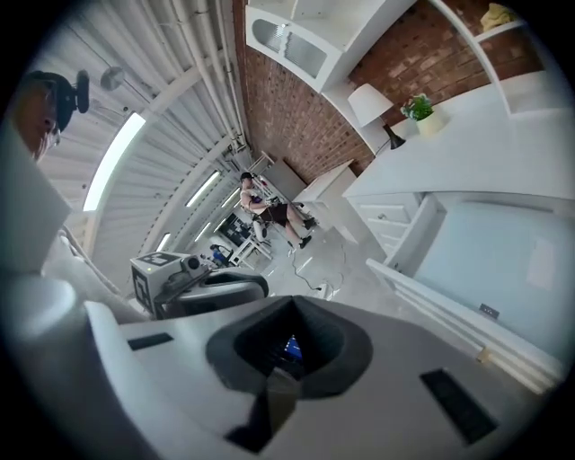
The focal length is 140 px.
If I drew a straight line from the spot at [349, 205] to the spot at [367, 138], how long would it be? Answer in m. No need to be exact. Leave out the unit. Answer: 0.73
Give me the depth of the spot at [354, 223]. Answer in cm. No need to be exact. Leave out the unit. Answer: 136
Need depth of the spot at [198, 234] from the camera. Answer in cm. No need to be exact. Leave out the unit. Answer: 379
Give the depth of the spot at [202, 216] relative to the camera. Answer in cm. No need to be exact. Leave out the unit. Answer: 377
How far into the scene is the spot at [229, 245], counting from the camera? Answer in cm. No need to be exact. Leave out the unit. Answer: 388
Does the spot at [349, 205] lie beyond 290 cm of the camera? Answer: nope
